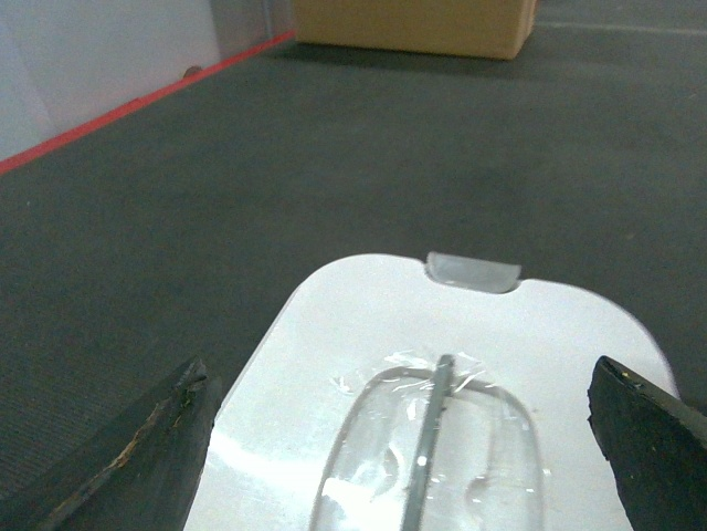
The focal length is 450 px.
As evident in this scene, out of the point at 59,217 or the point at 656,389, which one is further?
the point at 59,217

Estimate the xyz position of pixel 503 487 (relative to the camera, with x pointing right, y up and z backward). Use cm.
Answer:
(6.3, -9.6, -20.2)

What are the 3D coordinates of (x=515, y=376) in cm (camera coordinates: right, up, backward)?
(8.3, -5.6, -24.7)

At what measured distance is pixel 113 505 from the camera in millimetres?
66

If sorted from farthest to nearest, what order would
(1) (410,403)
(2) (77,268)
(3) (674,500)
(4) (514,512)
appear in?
(2) (77,268) → (1) (410,403) → (4) (514,512) → (3) (674,500)

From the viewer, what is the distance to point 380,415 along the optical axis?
9.18 inches

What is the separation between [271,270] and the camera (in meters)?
0.35

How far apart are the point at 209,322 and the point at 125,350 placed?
0.178 ft

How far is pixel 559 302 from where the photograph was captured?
292mm

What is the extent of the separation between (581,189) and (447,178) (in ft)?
0.43

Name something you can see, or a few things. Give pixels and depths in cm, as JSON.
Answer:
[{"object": "white lid", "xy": [365, 321], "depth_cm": 28.4}]

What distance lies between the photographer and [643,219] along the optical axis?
39.5cm

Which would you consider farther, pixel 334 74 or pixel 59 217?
pixel 334 74

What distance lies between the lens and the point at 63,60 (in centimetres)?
59.9

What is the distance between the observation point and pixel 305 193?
0.45 m

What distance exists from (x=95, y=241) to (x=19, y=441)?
197 mm

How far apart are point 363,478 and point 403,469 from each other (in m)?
0.02

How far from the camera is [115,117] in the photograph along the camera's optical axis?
656mm
